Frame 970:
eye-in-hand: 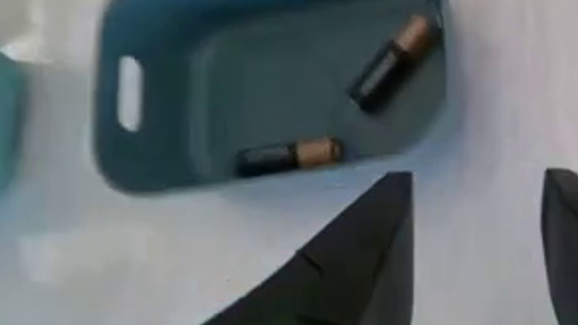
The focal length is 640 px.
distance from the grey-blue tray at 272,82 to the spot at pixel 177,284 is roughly 10.6 cm
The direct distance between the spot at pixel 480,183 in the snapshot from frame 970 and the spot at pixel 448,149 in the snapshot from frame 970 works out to 2.1 cm.
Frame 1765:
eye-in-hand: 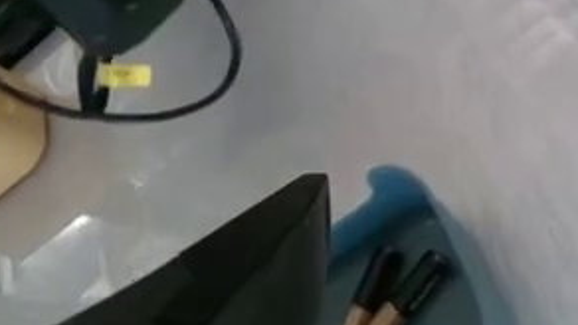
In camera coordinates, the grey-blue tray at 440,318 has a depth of 31.5 cm.
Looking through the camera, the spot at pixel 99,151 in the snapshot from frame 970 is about 28.3 cm away.
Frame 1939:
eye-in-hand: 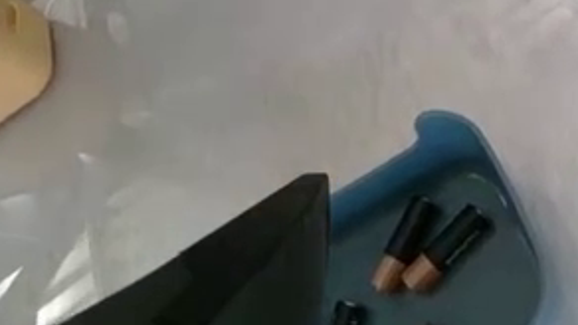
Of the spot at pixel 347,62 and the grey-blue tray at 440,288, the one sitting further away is the spot at pixel 347,62.
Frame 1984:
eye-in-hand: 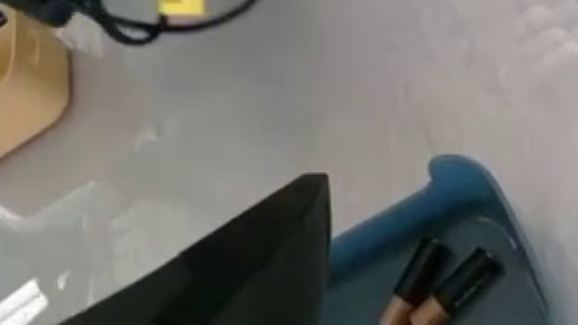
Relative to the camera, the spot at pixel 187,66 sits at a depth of 49.6 cm.
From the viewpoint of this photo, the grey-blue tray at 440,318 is 30.4 cm away.
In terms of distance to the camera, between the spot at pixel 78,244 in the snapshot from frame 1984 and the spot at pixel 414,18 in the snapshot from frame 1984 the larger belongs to the spot at pixel 78,244 in the snapshot from frame 1984.
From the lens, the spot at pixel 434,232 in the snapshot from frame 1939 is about 31.5 cm away.
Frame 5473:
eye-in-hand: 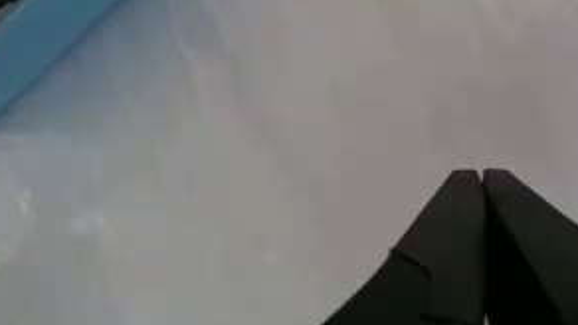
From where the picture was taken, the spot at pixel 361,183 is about 24.6 cm away.
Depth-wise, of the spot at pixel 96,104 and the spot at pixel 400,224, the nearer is the spot at pixel 400,224.
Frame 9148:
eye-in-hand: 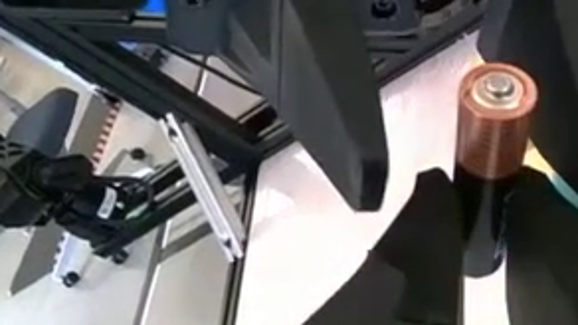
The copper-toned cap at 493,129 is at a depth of 8.6 cm.
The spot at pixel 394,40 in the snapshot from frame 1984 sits 39.3 cm from the camera.
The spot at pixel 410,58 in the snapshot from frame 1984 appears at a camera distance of 38.2 cm.
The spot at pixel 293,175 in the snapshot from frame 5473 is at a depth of 25.7 cm.
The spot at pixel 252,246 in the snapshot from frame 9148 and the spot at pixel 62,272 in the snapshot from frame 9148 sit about 310.0 cm from each other.
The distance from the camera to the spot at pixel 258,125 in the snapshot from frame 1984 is 43.4 cm.
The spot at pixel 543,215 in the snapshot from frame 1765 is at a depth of 30.0 cm.
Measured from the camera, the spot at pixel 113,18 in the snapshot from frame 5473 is 27.8 cm away.
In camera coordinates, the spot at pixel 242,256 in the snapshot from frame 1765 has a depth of 7.7 cm.
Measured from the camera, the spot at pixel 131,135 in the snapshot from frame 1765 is 52.2 cm away.
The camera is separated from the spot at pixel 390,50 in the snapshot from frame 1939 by 37.0 cm.
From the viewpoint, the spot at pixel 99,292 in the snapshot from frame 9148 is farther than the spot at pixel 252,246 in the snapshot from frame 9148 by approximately 250.8 cm.
